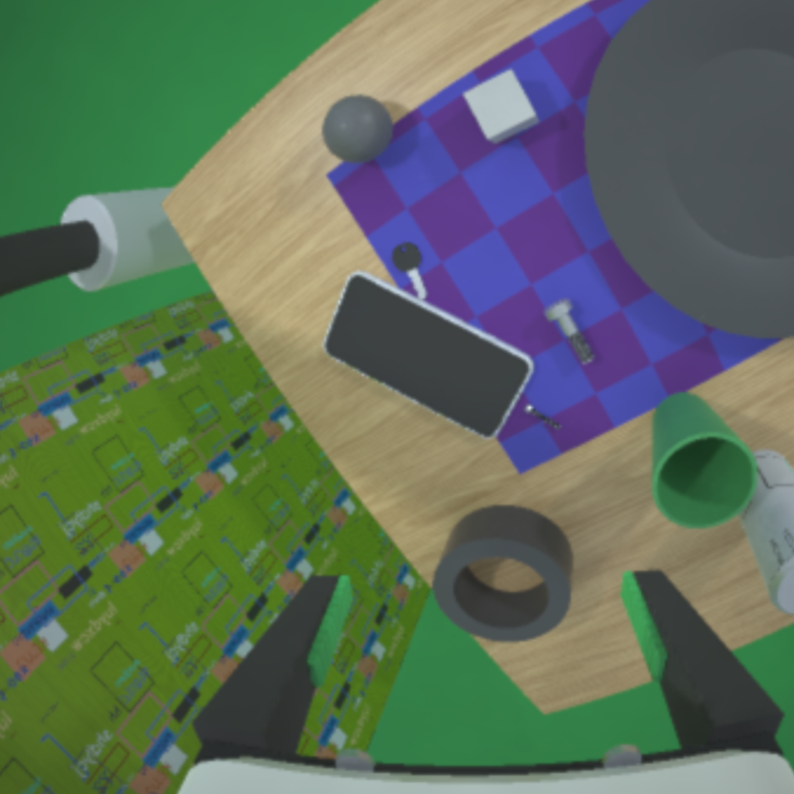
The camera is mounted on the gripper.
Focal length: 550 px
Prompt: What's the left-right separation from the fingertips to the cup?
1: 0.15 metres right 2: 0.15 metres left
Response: 1: 0.15 metres right

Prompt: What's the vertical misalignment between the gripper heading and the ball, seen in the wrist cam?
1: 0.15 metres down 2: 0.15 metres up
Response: 2: 0.15 metres up

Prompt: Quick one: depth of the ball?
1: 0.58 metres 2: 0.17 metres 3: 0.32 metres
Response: 3: 0.32 metres

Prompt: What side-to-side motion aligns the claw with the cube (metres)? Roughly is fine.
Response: 0.01 metres right

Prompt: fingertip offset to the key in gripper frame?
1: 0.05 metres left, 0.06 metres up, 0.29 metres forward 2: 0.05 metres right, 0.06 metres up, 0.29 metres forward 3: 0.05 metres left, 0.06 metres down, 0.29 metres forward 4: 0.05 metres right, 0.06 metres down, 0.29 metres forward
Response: 1: 0.05 metres left, 0.06 metres up, 0.29 metres forward

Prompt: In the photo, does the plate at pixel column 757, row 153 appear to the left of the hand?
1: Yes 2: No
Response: 2: No

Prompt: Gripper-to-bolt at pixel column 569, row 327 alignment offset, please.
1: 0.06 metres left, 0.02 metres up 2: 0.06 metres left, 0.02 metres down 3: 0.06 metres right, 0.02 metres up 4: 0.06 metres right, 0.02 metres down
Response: 3: 0.06 metres right, 0.02 metres up

